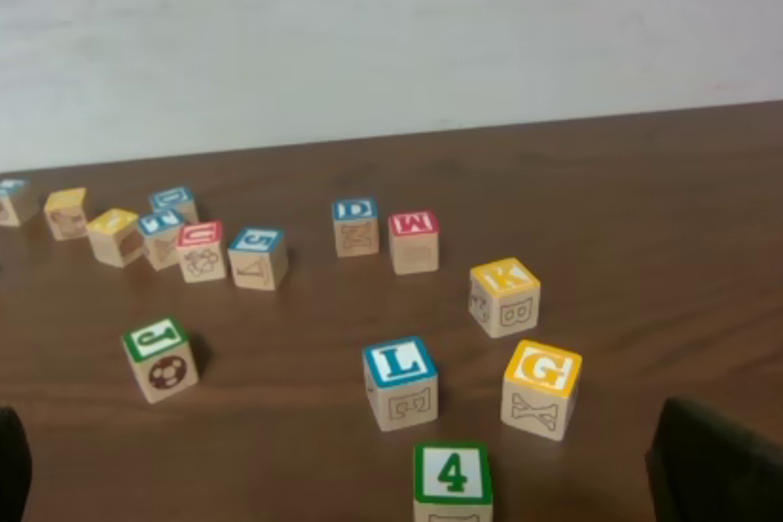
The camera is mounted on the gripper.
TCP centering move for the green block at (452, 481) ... 4.8 cm to the right; 11.8 cm down.
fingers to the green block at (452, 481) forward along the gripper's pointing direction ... 11.0 cm.
